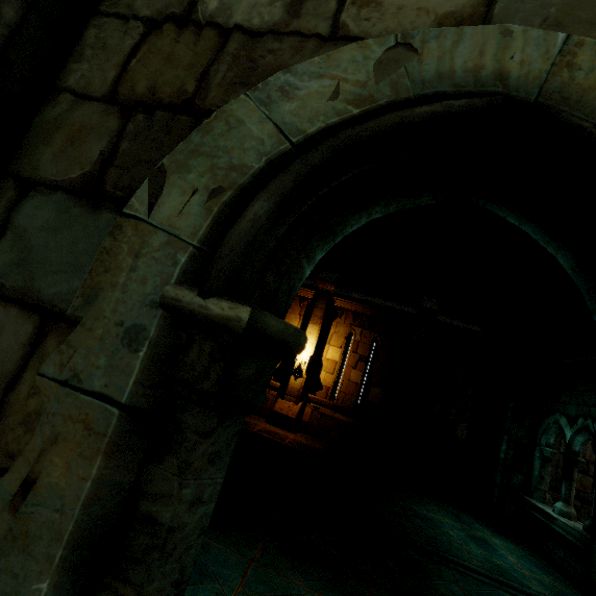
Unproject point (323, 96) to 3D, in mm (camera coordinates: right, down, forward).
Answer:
(61, -489, 793)

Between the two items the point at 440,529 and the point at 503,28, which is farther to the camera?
the point at 440,529

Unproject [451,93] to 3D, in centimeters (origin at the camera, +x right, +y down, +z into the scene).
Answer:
(35, -47, 74)

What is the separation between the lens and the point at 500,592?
16.2ft

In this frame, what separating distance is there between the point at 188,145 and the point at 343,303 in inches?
473

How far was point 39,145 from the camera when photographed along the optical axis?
35.2 inches

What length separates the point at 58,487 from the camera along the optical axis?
2.16ft

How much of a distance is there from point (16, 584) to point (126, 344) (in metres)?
0.46

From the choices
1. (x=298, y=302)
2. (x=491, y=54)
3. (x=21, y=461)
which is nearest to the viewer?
(x=21, y=461)

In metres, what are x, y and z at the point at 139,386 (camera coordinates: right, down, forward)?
(-0.33, 0.18, 0.69)

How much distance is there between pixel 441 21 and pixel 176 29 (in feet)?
2.37

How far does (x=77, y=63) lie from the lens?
3.14ft

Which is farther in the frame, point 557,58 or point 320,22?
point 320,22

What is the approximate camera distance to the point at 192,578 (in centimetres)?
313

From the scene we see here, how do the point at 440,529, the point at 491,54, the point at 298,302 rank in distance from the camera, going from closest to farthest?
the point at 491,54, the point at 440,529, the point at 298,302

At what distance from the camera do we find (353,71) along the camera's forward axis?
798 mm

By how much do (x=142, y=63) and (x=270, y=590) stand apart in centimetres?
426

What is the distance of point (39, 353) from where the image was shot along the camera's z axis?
736mm

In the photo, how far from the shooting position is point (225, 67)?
86cm

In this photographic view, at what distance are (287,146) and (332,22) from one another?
0.40 metres

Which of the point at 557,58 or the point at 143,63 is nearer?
the point at 557,58

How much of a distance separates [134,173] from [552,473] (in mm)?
14049

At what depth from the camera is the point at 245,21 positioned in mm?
903
